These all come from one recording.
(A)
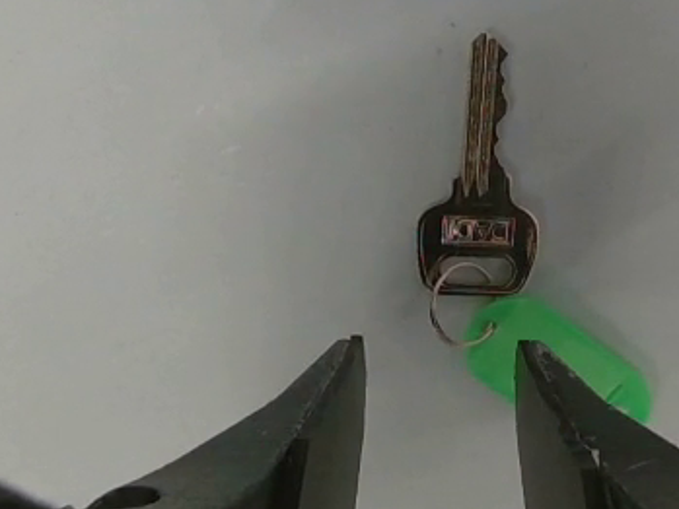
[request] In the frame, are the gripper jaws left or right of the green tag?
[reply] left
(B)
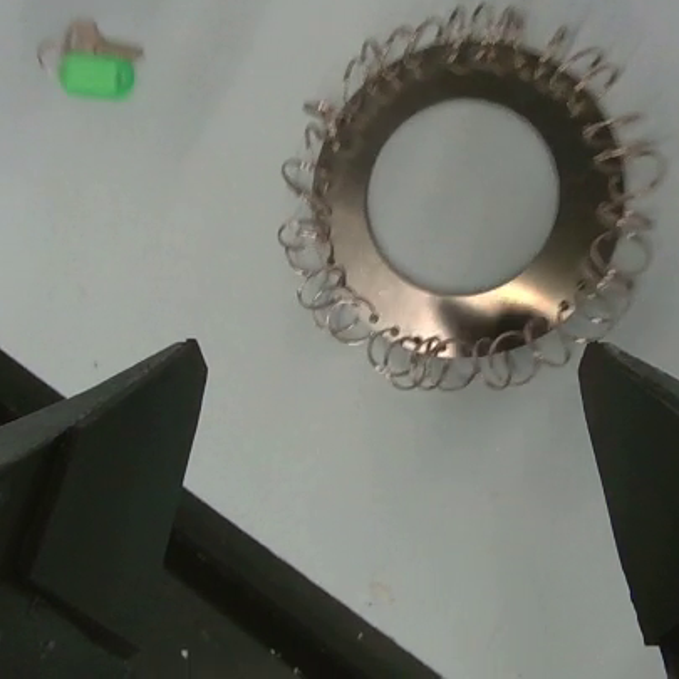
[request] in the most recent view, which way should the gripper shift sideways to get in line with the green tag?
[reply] left
